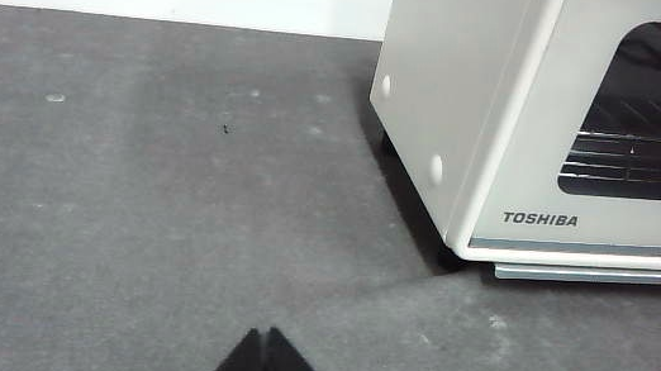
Input: Is the oven near [484, 65] less than 40 centimeters from where the fingers end?
Output: Yep.
